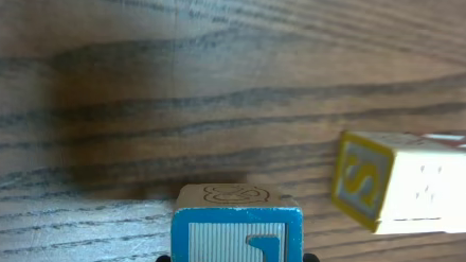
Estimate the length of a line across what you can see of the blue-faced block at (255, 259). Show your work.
True span ≈ 2.8 cm
Endpoints: (173, 259), (301, 259)
Apparent span = 301 − 173 = 128 px
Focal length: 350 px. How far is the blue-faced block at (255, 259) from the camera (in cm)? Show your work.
Distance = focal length × true span / apparent span = 350 × 2.8 / 128 = 7.7 cm
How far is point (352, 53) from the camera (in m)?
0.12
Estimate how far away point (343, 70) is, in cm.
12.6
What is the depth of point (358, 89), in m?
0.13
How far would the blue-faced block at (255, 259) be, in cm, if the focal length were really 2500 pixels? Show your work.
Distance = focal length × true span / apparent span = 2500 × 2.8 / 128 = 54.7 cm
